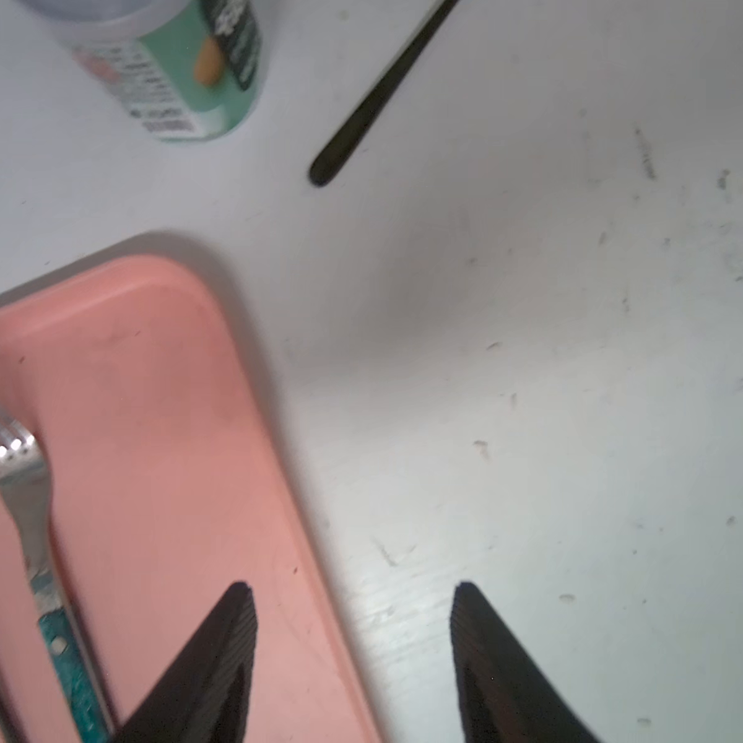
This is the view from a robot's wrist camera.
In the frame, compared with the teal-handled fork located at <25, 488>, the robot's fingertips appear lower.
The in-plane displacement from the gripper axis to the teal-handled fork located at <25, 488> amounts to 0.14 m left and 0.04 m down.
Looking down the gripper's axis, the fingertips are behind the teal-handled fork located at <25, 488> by 0.08 m.
